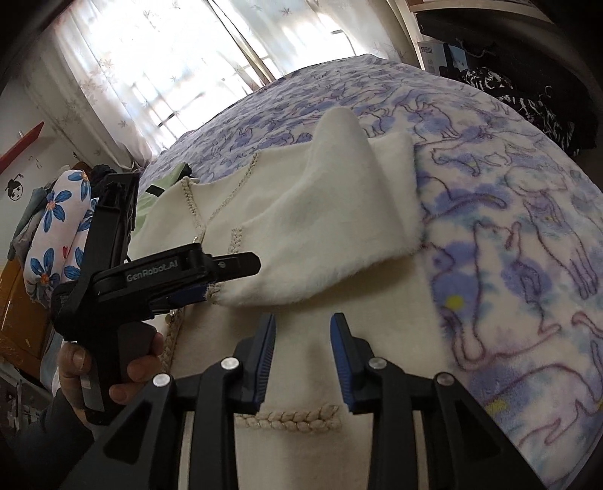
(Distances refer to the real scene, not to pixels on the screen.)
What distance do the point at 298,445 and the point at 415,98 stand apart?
0.494m

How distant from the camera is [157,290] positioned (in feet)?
0.384

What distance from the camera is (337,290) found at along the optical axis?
17.9 cm

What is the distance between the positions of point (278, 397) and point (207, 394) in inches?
3.69

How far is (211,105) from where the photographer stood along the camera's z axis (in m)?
1.112

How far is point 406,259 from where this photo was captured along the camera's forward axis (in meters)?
0.168

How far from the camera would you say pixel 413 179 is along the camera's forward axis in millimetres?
190

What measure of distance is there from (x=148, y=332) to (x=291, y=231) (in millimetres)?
145

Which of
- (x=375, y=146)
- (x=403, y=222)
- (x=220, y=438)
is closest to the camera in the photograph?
(x=220, y=438)

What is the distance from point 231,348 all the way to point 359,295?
118mm

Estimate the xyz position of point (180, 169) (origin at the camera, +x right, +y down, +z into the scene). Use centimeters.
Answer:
(-30.1, -22.3, 48.4)

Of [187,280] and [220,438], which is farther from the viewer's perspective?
[187,280]

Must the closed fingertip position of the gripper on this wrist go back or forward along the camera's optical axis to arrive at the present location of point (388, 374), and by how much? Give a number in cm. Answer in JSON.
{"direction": "back", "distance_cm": 5.9}

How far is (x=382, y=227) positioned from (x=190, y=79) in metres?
1.487

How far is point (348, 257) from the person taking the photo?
16.2cm

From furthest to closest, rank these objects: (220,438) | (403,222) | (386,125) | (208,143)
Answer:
(208,143)
(386,125)
(403,222)
(220,438)

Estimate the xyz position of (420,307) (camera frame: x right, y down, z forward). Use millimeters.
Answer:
(79, 32, 139)

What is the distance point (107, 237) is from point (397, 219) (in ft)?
0.703

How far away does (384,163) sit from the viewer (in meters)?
0.226

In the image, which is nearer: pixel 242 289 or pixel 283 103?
pixel 242 289

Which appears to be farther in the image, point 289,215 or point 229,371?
point 289,215

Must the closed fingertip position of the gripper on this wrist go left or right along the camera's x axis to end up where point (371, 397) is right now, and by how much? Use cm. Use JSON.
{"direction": "right", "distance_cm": 2.2}

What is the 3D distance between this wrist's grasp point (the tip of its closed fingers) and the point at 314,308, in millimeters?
50

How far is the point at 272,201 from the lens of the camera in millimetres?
299

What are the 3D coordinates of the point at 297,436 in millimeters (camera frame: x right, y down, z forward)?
(-3, 110, 113)

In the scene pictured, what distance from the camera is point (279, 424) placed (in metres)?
0.122

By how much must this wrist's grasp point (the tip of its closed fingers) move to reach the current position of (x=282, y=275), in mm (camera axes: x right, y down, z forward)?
(-17, -24, 54)
